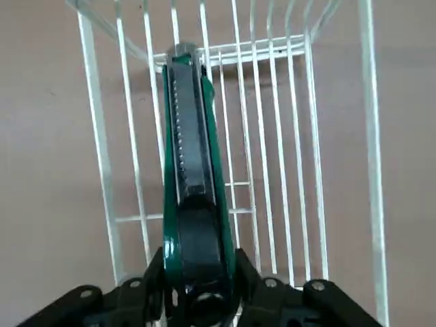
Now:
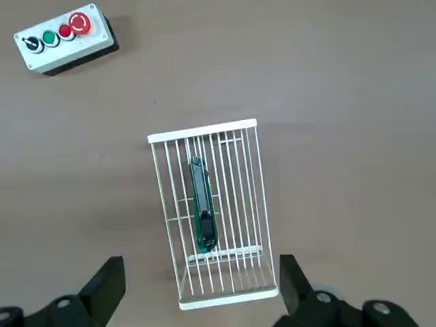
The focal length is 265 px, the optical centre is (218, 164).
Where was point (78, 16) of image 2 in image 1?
out of view
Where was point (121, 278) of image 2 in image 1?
on the gripper
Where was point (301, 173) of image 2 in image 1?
[416, 151]
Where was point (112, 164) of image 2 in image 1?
[61, 118]
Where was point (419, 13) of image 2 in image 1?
out of view
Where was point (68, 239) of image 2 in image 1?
out of view
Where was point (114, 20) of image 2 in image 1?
out of view
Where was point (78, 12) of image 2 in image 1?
out of view
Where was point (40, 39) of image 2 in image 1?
out of view
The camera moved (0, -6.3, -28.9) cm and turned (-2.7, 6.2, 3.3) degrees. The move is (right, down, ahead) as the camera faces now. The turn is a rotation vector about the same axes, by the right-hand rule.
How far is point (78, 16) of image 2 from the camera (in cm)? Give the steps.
In image 1: out of view, so can't triangulate
Depth ≈ 47.7 cm
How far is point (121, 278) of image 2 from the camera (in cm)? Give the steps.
In image 1: it moves with the camera, so can't triangulate
Depth ≈ 13.7 cm
